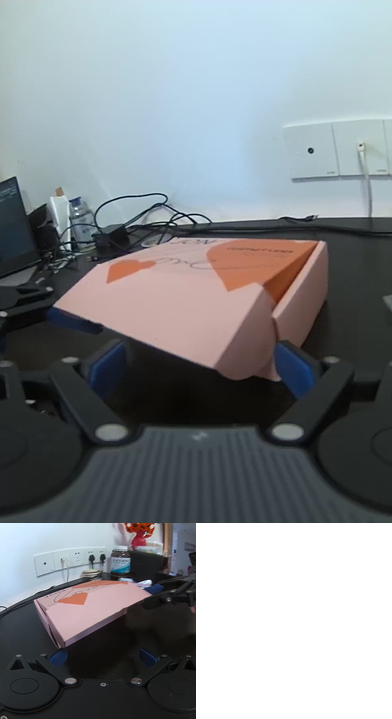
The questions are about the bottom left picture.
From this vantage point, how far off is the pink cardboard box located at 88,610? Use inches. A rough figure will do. 6
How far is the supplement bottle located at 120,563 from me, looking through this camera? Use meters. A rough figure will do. 0.47
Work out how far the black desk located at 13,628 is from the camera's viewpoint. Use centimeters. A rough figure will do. 23
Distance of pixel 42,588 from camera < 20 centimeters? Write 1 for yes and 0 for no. 0
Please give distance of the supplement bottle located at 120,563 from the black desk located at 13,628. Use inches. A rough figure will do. 19
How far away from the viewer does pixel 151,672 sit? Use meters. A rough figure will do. 0.06
